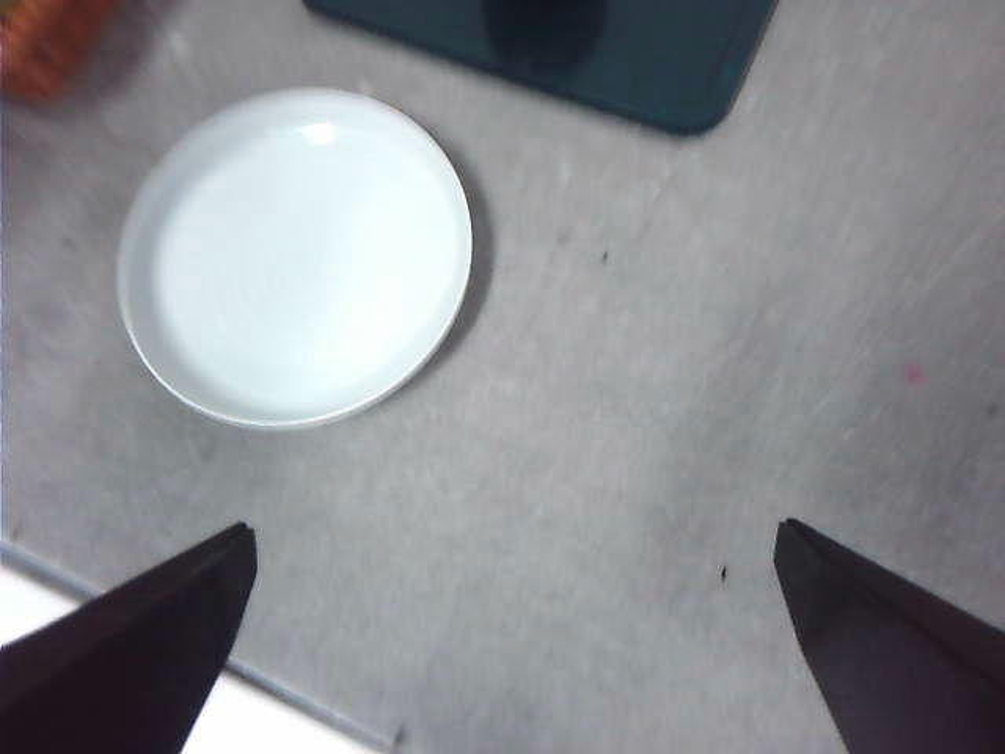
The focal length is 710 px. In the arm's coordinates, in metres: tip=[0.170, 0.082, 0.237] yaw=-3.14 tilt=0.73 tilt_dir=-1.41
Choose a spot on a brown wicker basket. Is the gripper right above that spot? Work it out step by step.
Brown wicker basket: at (47, 35)
Spot straight below the gripper: (578, 601)
Offset right in the picture ≈ -0.285 m
Offset up in the picture ≈ 0.293 m
Picture right, in the arm's axes = (cos(yaw), sin(yaw)) = (cos(-3.14), sin(-3.14)) = (-1.000, -0.002)
Picture up, in the arm's axes = (-sin(yaw), cos(yaw)) = (0.002, -1.000)
Move = offset right × picture right + offset up × picture up = -0.285 × (-1.000, -0.002) + 0.293 × (0.002, -1.000) = (0.286, -0.292) m
New position = tip + move = (0.170, 0.082) + (0.286, -0.292) = (0.456, -0.210) m
Length of the move = √(0.286² + (-0.292)²) = 0.409 m
Lined up (within 0.02 m)? 0.409 ≥ 0.02, so no
